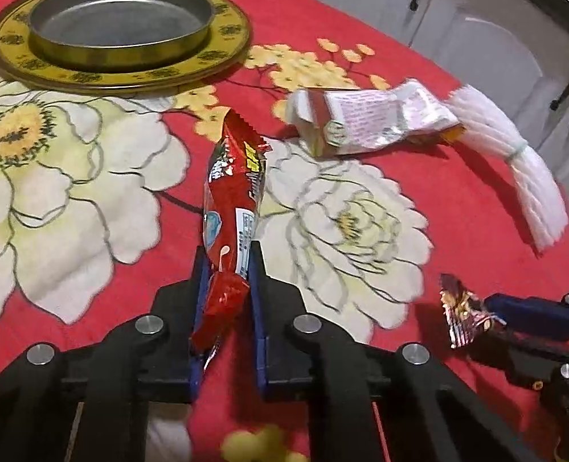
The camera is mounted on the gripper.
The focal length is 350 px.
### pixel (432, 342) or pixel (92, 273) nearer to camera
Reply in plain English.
Pixel (92, 273) is closer to the camera.

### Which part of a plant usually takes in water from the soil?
The roots

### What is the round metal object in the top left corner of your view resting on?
A yellow patterned mat

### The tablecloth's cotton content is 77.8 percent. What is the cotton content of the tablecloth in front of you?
The tablecloth's cotton content is 77.8 percent.

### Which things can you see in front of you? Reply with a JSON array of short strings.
["red wrapper", "red and white packet", "white bundle tied in the middle", "round metal dish", "yellow patterned mat", "floral tablecloth", "black gripper fingers"]

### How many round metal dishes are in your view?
There is one round metal dish.

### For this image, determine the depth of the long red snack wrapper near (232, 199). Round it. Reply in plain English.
Maybe 5 inches.

